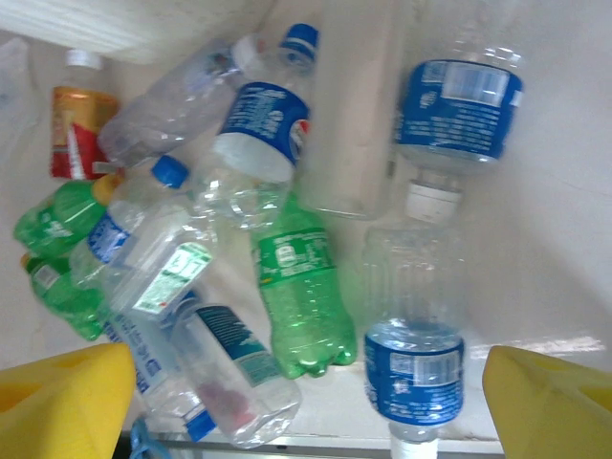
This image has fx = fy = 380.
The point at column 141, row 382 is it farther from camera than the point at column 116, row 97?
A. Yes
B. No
B
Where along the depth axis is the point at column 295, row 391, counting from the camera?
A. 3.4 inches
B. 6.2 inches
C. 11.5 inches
C
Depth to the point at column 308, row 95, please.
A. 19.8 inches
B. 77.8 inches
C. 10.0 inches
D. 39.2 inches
C
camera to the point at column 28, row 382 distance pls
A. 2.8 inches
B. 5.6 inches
A
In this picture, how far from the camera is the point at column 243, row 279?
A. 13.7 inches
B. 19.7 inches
A
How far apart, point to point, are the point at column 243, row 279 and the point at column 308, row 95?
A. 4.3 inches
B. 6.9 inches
B
